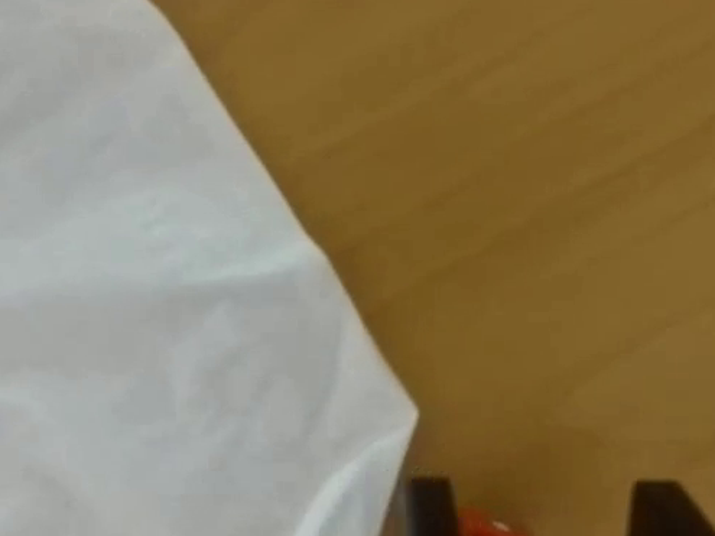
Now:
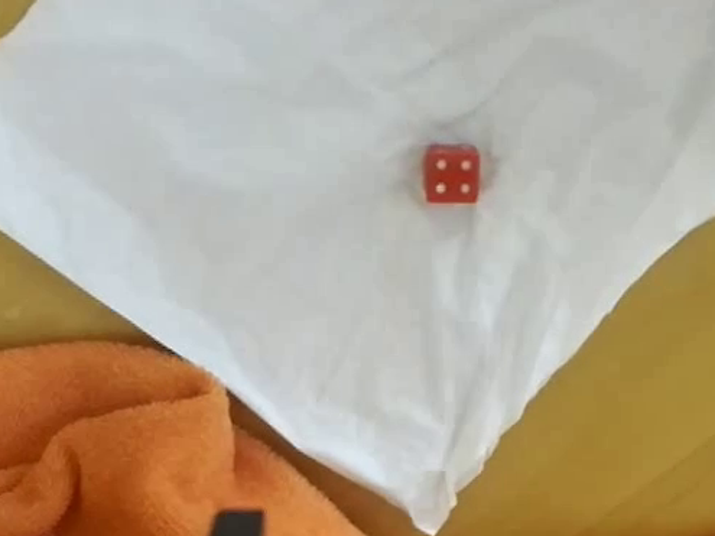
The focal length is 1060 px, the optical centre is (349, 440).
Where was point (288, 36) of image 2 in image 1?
out of view
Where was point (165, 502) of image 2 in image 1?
out of view
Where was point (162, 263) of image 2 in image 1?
out of view
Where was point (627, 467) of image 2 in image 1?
out of view
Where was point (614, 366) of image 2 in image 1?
out of view
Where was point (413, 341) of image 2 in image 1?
out of view
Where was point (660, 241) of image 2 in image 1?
out of view
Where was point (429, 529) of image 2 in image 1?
out of view
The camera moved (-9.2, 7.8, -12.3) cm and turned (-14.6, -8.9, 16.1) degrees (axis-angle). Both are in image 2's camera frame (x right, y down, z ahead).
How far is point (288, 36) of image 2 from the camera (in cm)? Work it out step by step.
Same point in image 1: out of view, so can't triangulate
Depth by eye ~ 31.0 cm
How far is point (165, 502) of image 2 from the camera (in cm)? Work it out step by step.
Same point in image 1: out of view, so can't triangulate
Depth by eye ~ 32.5 cm
